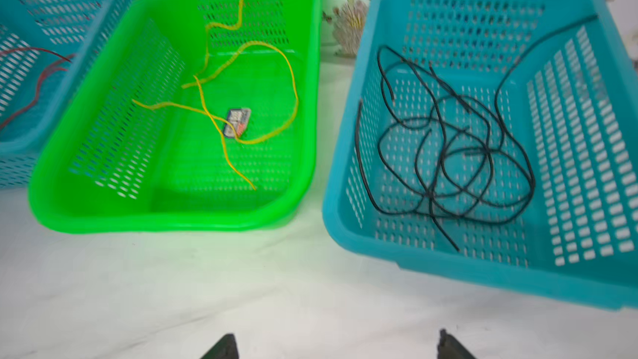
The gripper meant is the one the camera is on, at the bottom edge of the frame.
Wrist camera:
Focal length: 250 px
Measure how far the small label sits above or below the gripper's centerline in the wrist view.
Options: 1.6 inches up | 1.6 inches down
=> 1.6 inches up
What's the left-right separation from the fingertips to the perforated blue basket at (602, 241)?
Options: 9.2 inches right | 9.2 inches left
=> 9.2 inches right
how far left-right is the small label relative to the hand
Options: 5.9 inches left | 5.9 inches right
=> 5.9 inches left
Does the green basket at (132, 169) appear on the left or right relative to the tool tip?
Options: left | right
=> left
Advance the TCP 5 inches along its approach direction: would it remain short of the green basket at (132, 169)?
Options: Yes | No
=> Yes
